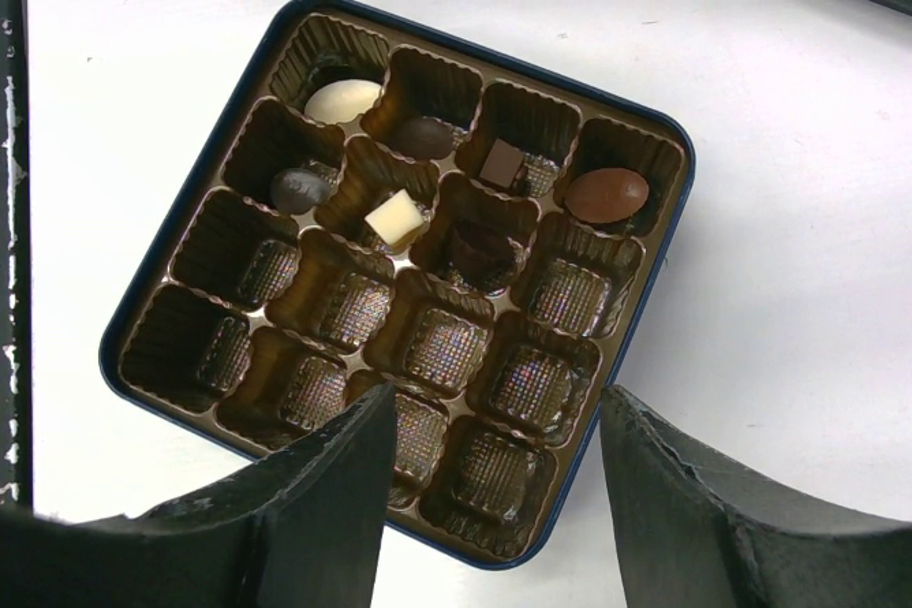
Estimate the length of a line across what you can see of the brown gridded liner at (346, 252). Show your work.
Real size ≈ 17.6 cm
Opposite edges: (201, 193), (614, 361)
Apparent size = √((614 - 201)² + (361 - 193)²) = 446 px
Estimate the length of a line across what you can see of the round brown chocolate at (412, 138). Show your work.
Real size ≈ 2.8 cm
Opposite edges: (389, 138), (452, 138)
Apparent size = 452 - 389 = 63 px
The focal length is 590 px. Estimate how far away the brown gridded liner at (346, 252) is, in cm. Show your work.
Depth = focal length · real size / apparent size = 590 · 17.6 / 446 = 23.3 cm
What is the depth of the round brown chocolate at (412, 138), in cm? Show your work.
Depth = focal length · real size / apparent size = 590 · 2.8 / 63 = 26.2 cm
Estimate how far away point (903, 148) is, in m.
0.278
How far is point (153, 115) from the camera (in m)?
0.302
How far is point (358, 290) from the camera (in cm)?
27.4
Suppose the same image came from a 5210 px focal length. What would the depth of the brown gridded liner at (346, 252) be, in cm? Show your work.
Depth = focal length · real size / apparent size = 5210 · 17.6 / 446 = 205.6 cm
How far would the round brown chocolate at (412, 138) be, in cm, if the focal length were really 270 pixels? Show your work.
Depth = focal length · real size / apparent size = 270 · 2.8 / 63 = 12.0 cm
